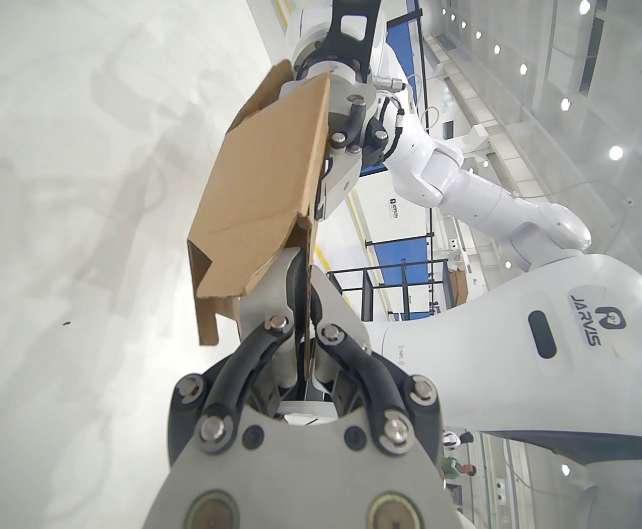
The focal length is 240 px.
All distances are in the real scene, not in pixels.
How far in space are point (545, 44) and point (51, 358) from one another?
19.302 feet

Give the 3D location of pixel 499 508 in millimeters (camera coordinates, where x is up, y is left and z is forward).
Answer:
(-4069, -3267, 3568)

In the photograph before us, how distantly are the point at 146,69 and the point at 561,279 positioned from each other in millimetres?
598

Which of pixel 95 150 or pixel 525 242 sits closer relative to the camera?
pixel 95 150

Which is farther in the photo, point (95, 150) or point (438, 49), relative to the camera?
point (438, 49)

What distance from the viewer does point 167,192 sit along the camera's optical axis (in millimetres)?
250

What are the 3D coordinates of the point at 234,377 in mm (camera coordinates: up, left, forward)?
(-32, 21, 71)

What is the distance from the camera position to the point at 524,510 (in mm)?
3384

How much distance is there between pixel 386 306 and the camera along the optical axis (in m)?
4.247

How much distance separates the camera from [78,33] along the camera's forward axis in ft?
0.560

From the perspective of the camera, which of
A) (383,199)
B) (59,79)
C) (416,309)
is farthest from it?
(416,309)

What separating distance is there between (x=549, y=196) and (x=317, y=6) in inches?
218.10

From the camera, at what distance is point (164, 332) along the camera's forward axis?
0.759 ft

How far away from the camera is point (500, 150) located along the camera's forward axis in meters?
4.466

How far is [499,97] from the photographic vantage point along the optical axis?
4.398 metres

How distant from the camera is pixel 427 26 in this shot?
478.4 centimetres

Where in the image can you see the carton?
(261,200)

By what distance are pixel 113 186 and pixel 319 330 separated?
224 millimetres
